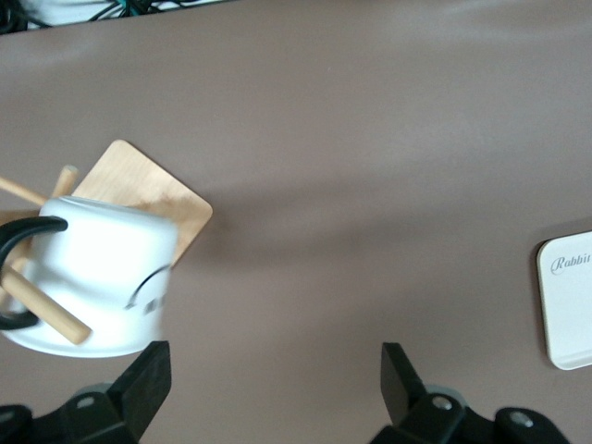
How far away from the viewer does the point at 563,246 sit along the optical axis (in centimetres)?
58.1

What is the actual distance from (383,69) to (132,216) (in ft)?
1.44

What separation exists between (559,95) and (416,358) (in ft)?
1.56

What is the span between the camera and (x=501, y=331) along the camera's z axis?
1.896ft

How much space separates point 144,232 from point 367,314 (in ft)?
1.30

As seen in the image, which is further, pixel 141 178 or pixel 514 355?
pixel 514 355

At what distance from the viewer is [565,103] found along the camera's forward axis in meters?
0.57

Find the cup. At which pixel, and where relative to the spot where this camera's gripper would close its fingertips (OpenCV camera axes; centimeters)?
(97, 278), offset (-11.3, -3.0, 5.4)

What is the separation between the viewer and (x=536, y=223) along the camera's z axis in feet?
1.89

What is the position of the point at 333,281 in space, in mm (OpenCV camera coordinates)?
(51, 83, 536)

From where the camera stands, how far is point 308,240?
527 mm

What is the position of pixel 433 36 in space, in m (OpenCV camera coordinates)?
(0.202, -0.285, 0.535)

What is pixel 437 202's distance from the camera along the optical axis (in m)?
0.55

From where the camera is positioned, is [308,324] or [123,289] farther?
[308,324]

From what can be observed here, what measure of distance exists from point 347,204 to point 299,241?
0.295ft

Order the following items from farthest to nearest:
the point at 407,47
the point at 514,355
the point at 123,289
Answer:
the point at 514,355 > the point at 407,47 > the point at 123,289

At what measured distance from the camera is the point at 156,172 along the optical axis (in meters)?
0.49

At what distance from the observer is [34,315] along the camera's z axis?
20.7 centimetres
